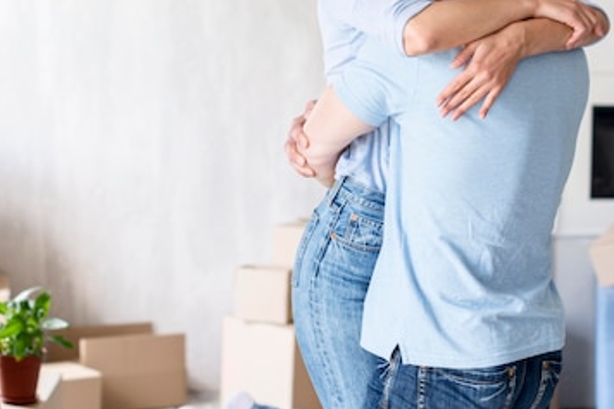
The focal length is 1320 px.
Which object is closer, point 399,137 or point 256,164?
point 399,137

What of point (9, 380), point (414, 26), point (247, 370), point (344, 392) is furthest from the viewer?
point (247, 370)

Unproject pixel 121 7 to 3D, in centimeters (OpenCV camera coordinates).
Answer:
(-72, -77, 511)

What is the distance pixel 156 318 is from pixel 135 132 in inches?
29.9

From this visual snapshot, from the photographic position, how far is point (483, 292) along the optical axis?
6.25 ft

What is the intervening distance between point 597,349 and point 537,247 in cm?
273

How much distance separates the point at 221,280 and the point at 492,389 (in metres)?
3.47

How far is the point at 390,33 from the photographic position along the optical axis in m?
1.86

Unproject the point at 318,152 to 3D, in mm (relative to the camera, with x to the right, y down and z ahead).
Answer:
(18, -85, 2175)

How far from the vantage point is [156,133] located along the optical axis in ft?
17.1

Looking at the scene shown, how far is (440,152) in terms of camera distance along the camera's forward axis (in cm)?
188

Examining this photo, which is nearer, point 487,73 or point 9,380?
point 487,73

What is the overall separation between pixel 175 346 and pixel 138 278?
0.35 meters

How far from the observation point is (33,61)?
5.05 m

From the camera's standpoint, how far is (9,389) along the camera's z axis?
3.44 metres

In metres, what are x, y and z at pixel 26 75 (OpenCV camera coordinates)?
(-1.08, -0.50, 5.05)

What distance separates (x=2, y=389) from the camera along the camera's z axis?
3449 mm

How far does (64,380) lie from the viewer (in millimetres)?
4650

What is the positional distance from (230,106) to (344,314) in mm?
3151

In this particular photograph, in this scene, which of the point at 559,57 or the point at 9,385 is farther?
the point at 9,385

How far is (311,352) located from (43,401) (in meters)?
1.46

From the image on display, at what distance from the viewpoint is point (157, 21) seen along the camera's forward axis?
516cm

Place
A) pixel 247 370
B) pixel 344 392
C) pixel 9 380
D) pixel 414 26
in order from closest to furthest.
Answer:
pixel 414 26, pixel 344 392, pixel 9 380, pixel 247 370
